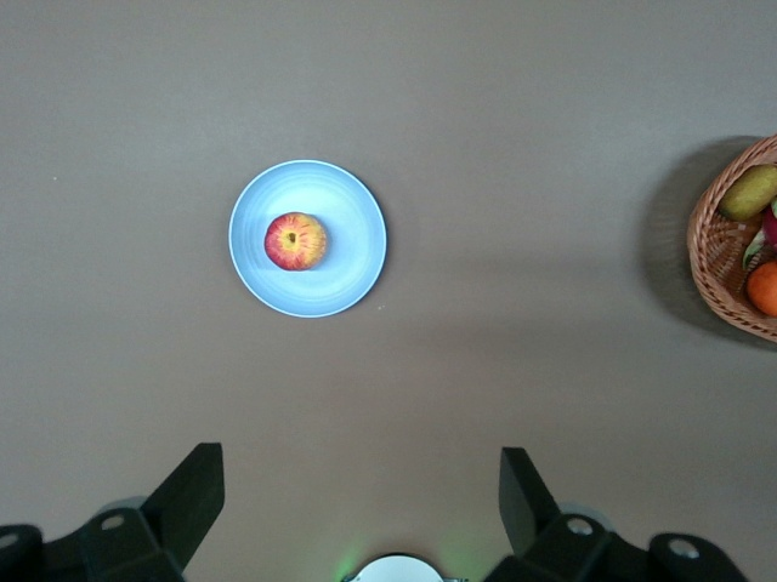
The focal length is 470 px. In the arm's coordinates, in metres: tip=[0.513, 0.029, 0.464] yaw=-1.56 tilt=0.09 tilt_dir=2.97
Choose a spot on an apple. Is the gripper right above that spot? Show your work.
Apple: at (295, 239)
Spot straight below the gripper: (390, 282)
Gap right in the image ≈ -0.109 m
Gap up in the image ≈ 0.062 m
Image right, in the arm's axes = (cos(yaw), sin(yaw)) = (cos(-1.56), sin(-1.56)) = (0.011, -1.000)
Image up, in the arm's axes = (-sin(yaw), cos(yaw)) = (1.000, 0.011)
Move = gap right × image right + gap up × image up = -0.109 × (0.011, -1.000) + 0.062 × (1.000, 0.011) = (0.061, 0.110) m
New position = tip + move = (0.513, 0.029) + (0.061, 0.110) = (0.574, 0.139) m
Distance to move = √(0.061² + 0.110²) = 0.126 m
Lined up (within 0.02 m)? 0.126 ≥ 0.02, so no
